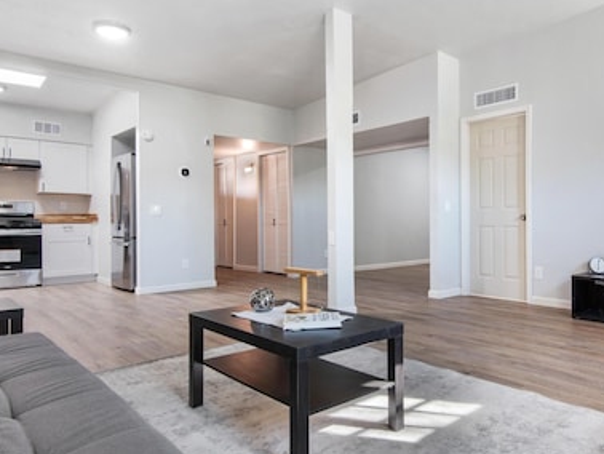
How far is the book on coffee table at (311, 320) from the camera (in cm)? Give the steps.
Edges: (281, 322), (349, 318)
Physical size ≈ 28.4 cm
Size in the image = sqrt((349 - 281)^2 + (322 - 318)^2) = 68 px
Focal length ≈ 470 px
Distance = focal length * physical size / size in the image = 470 * 28.4 / 68 = 196.3 cm
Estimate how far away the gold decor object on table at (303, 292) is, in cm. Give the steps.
Edges: (305, 267), (305, 313)
Physical size ≈ 20.9 cm
Size in the image = 313 - 267 = 46 px
Distance = focal length * physical size / size in the image = 470 * 20.9 / 46 = 213.5 cm
